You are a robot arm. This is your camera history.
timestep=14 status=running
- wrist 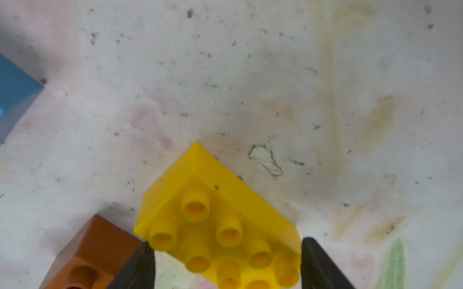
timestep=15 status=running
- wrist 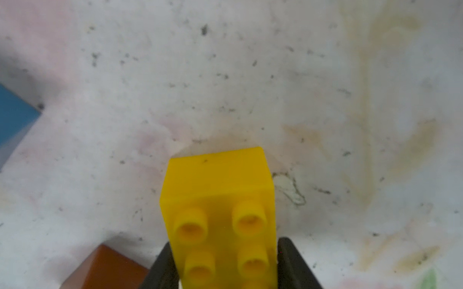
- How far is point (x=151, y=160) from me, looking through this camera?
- In this image, the depth of point (x=151, y=160) is roughly 88mm.
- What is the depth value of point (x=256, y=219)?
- The z-distance from the camera to point (x=256, y=219) is 78mm.
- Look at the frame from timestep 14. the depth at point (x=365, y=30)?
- From the lens, point (x=365, y=30) is about 86mm away.
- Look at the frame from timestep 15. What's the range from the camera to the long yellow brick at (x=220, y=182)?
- Measured from the camera, the long yellow brick at (x=220, y=182) is 76mm away.
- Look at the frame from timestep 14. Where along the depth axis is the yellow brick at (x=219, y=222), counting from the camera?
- As far as I can tell, the yellow brick at (x=219, y=222) is 93mm from the camera.
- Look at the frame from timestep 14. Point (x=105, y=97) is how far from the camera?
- The z-distance from the camera to point (x=105, y=97) is 88mm.
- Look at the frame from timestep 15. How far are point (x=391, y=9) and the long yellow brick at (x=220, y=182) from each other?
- The vector from point (x=391, y=9) to the long yellow brick at (x=220, y=182) has a length of 67mm.
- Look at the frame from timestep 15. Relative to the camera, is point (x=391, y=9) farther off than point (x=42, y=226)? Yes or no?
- No
